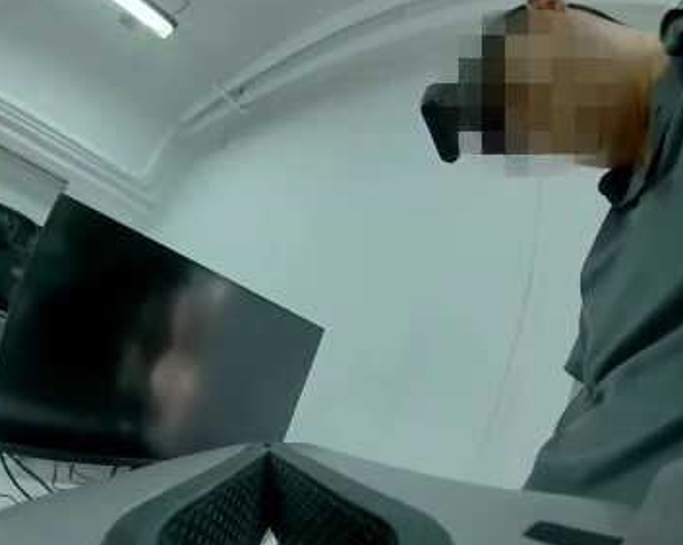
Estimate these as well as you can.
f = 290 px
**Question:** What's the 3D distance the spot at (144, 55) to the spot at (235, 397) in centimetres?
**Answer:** 313.0 centimeters.

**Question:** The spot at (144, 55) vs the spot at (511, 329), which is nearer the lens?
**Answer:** The spot at (511, 329).

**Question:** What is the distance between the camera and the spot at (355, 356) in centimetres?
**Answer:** 107.4 centimeters.

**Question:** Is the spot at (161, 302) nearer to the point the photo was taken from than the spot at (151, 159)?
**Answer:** Yes.

